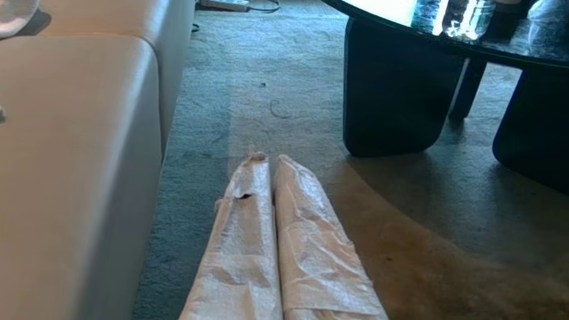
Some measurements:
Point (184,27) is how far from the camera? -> I'd say 118.2 cm.
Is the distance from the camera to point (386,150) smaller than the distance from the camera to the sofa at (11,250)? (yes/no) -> No.
